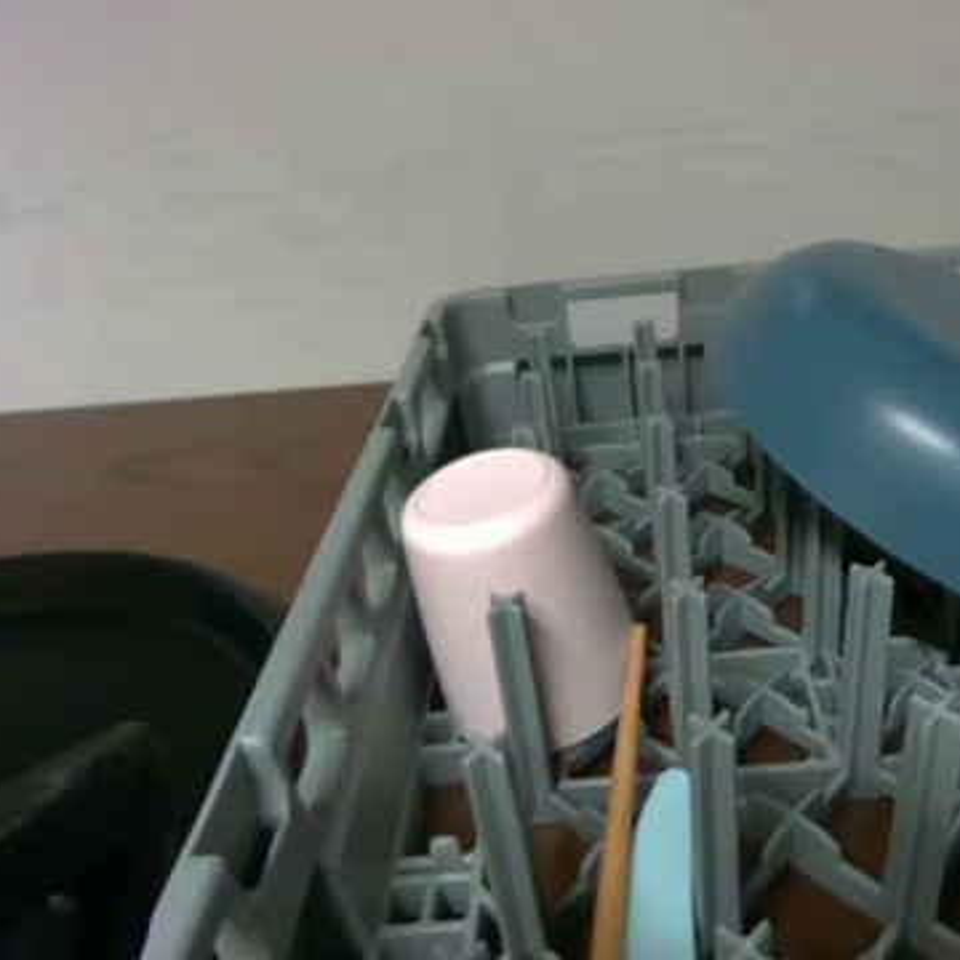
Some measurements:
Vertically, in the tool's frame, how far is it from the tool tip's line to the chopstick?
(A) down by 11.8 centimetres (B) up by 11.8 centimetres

A

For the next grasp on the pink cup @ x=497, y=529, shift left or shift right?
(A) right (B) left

B

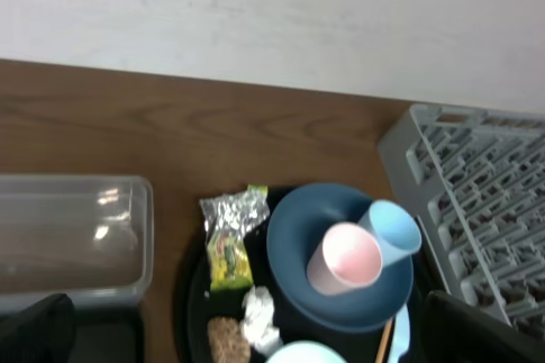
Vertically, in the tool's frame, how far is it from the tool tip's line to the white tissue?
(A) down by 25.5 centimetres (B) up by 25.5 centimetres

A

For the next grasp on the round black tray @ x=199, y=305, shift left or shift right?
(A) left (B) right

A

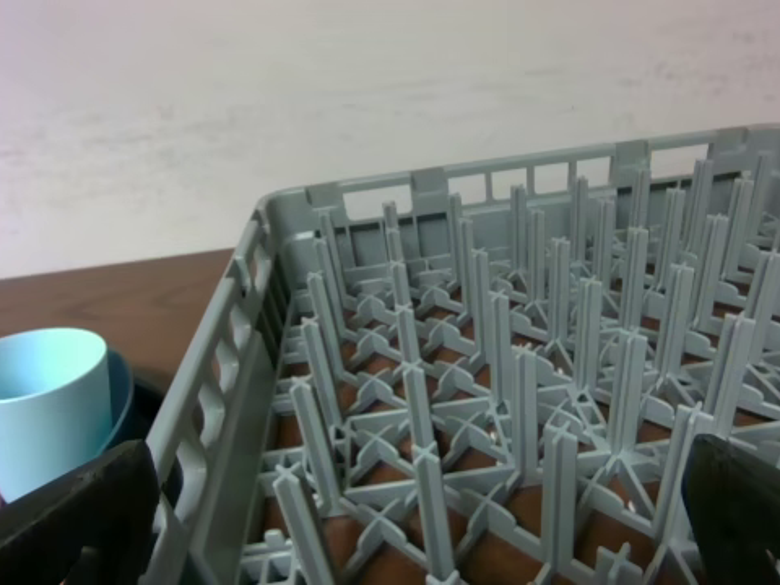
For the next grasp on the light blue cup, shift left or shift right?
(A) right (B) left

B

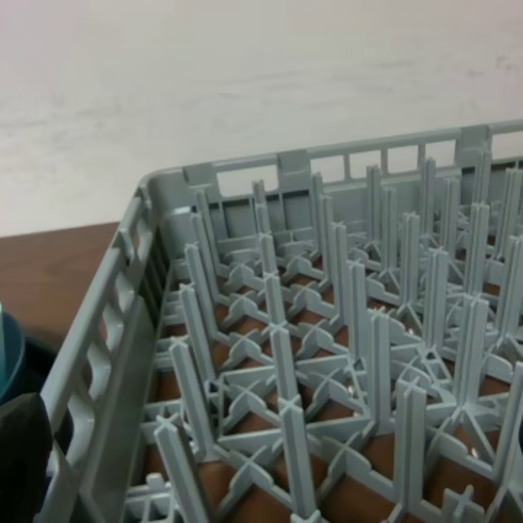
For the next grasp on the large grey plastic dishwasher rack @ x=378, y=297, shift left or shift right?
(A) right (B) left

A

